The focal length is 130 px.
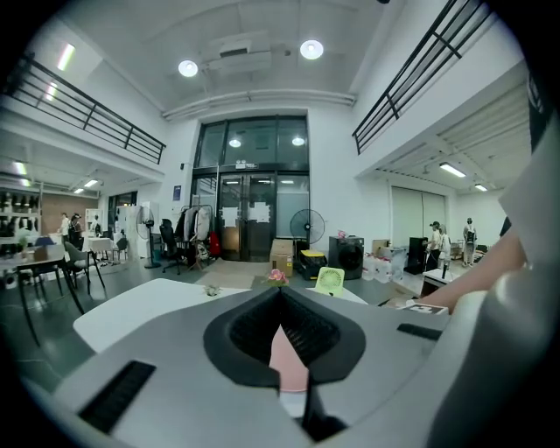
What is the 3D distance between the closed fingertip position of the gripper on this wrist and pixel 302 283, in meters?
2.833

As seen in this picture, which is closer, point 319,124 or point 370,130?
point 370,130

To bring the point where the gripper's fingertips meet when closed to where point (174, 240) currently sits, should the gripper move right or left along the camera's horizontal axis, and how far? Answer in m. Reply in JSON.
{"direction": "left", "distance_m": 2.388}

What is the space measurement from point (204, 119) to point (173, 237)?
4355mm

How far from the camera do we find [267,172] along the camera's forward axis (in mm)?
3928

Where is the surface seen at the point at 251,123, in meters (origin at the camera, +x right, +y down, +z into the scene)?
(-0.983, -3.470, 4.032)

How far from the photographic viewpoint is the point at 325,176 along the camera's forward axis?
3.578 meters

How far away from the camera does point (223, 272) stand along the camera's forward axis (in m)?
2.965

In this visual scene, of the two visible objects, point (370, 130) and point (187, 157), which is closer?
point (370, 130)

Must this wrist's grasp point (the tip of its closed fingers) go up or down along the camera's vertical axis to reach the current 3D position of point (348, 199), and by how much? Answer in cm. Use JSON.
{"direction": "up", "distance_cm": 68.5}

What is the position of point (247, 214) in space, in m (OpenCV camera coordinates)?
(-0.973, -0.214, 3.946)

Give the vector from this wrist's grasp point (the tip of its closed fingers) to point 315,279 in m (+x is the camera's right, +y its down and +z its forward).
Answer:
(0.788, 1.226, 2.648)

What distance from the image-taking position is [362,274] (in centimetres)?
269.6

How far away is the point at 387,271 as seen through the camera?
2.467 meters

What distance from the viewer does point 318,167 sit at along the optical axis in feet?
11.774

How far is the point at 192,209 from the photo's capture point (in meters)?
3.424

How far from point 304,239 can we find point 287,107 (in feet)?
14.200

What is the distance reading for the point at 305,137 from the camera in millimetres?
3961

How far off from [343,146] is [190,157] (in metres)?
5.002

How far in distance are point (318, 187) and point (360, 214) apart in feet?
4.840

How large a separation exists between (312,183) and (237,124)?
3.472 metres

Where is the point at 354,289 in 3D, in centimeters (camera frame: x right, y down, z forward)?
(148.6, 133.1, 226.1)

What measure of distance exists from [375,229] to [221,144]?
5.712 m

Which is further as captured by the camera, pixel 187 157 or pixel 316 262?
pixel 187 157

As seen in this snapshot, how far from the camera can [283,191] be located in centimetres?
393.4
